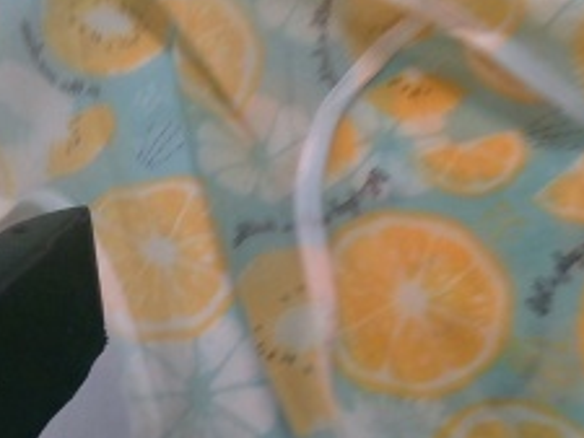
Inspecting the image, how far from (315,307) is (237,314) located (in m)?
0.02

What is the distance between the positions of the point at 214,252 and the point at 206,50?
0.07 m

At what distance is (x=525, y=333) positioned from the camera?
14.1 cm

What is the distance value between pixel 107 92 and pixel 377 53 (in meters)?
0.09

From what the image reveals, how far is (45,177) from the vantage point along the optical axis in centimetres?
18.1

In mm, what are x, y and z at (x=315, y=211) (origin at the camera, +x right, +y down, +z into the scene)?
(7, -2, 164)

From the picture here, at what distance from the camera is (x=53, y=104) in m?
0.19

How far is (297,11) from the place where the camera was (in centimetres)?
18.7

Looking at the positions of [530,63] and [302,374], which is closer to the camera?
[302,374]

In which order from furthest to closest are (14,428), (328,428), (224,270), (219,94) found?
1. (219,94)
2. (224,270)
3. (328,428)
4. (14,428)

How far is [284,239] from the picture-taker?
162 millimetres

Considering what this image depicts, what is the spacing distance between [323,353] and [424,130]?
0.07 meters

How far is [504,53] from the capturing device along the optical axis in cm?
17.0

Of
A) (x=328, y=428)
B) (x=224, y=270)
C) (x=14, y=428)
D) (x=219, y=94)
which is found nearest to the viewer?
(x=14, y=428)

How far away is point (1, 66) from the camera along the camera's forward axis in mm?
204

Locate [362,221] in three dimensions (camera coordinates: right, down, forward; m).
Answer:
(0.020, 0.001, 0.160)

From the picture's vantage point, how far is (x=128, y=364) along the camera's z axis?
0.15 meters

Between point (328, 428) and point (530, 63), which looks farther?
point (530, 63)

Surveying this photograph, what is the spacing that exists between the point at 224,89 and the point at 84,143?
4.8 cm

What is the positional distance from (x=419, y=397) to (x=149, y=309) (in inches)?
2.97

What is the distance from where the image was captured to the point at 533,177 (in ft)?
0.52

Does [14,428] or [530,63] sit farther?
[530,63]

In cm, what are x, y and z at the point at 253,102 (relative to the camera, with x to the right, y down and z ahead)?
(-1.2, -3.8, 18.1)
